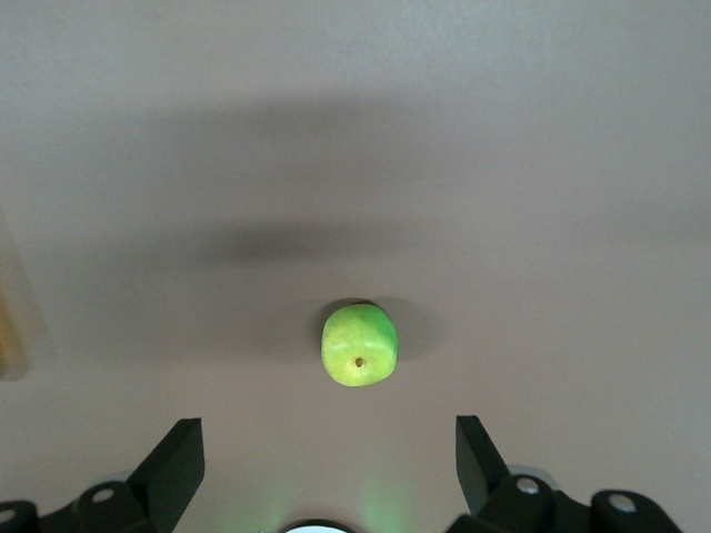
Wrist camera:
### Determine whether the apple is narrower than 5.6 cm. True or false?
False.

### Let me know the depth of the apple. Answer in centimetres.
Around 40.8 cm.

